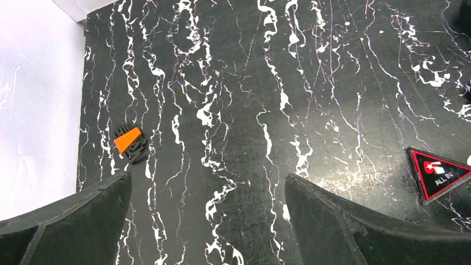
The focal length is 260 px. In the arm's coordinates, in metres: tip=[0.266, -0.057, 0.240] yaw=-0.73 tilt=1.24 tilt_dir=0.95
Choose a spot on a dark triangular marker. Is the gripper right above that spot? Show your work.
Dark triangular marker: at (441, 173)
Spot straight below the gripper: (260, 214)
Error right in the picture ~ 0.210 m
Error up in the picture ~ 0.038 m
Picture right, in the arm's axes = (cos(yaw), sin(yaw)) = (cos(-0.73), sin(-0.73)) = (0.745, -0.667)
Picture up, in the arm's axes = (-sin(yaw), cos(yaw)) = (0.667, 0.745)
Move = error right * picture right + error up * picture up = 0.210 * (0.745, -0.667) + 0.038 * (0.667, 0.745) = (0.182, -0.112) m
New position = tip + move = (0.266, -0.057) + (0.182, -0.112) = (0.448, -0.169) m
Length of the move = sqrt(0.182**2 + (-0.112)**2) = 0.214 m
Lined up (within 0.02 m)? 0.214 >= 0.02, so no
